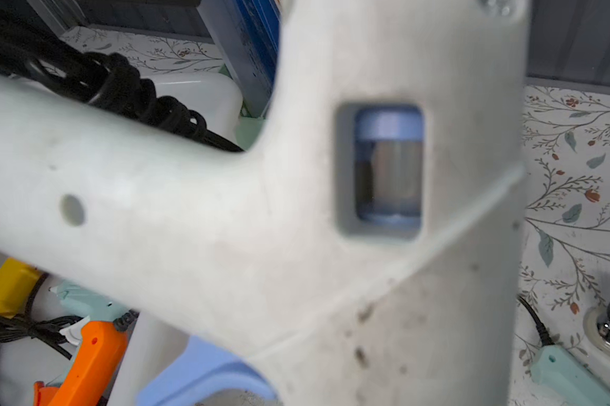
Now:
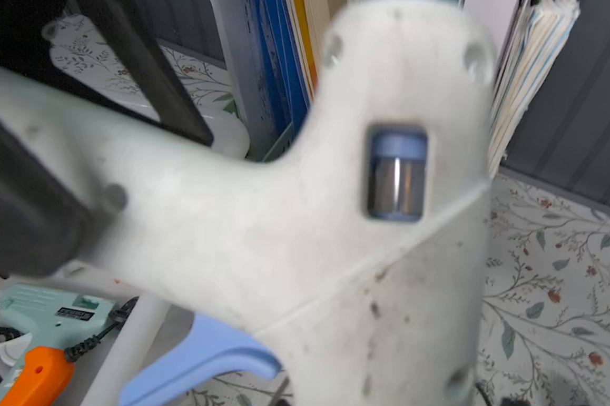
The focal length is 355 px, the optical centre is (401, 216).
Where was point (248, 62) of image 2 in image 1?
[226, 17]
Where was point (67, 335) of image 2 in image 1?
[118, 312]
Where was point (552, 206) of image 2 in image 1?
[579, 104]
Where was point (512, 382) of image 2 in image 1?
[555, 288]
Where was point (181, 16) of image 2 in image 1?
[166, 0]
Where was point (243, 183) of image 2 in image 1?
moved
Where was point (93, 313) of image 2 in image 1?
hidden
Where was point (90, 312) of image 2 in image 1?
hidden
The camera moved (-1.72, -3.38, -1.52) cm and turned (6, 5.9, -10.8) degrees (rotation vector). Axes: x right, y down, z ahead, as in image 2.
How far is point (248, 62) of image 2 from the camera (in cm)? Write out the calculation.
In image 1: (226, 17)
Lens distortion: small, but non-square pixels can throw off triangulation
Estimated depth ≈ 35.6 cm
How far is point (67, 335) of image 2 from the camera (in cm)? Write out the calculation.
In image 1: (118, 312)
Lens distortion: small, but non-square pixels can throw off triangulation
Estimated depth ≈ 29.1 cm
